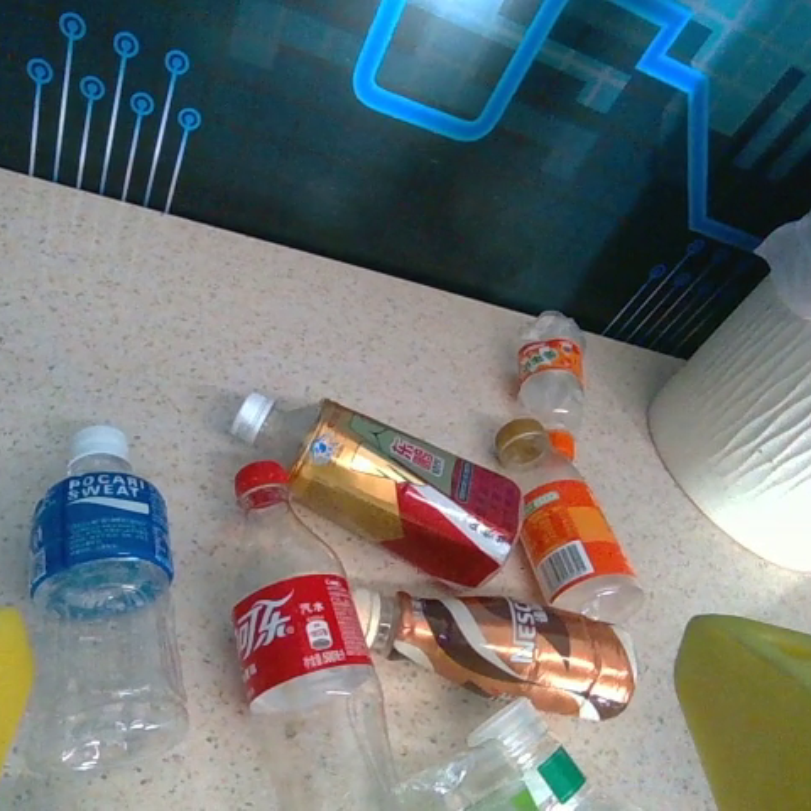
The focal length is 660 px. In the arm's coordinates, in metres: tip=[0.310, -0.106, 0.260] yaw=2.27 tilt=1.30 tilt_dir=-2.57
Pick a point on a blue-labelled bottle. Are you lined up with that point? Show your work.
Blue-labelled bottle: pixel (108, 702)
Going straight down, the gripper lands: below the picture
Offset right in the picture ≈ -0.019 m
Offset up in the picture ≈ 0.055 m
Picture right, in the arm's axes = (cos(yaw), sin(yaw)) = (cos(2.27), sin(2.27)) = (-0.644, 0.765)
Picture up, in the arm's axes = (-sin(yaw), cos(yaw)) = (-0.765, -0.644)
Move = offset right · picture right + offset up · picture up = -0.019 · (-0.644, 0.765) + 0.055 · (-0.765, -0.644) = (-0.030, -0.050) m
New position = tip + move = (0.310, -0.106) + (-0.030, -0.050) = (0.280, -0.156) m
Distance to move = √((-0.030)² + (-0.050)²) = 0.058 m
Lined up (within 0.02 m)? 0.058 ≥ 0.02, so no
